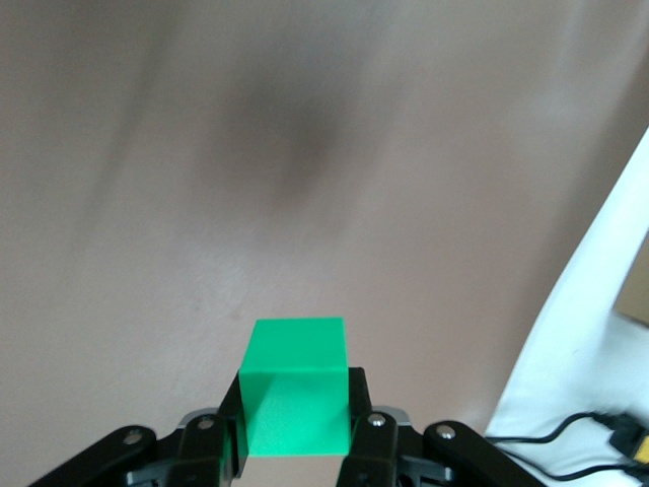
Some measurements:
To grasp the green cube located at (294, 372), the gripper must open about 3.4 cm.
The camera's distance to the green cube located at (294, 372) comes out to 12.0 cm.
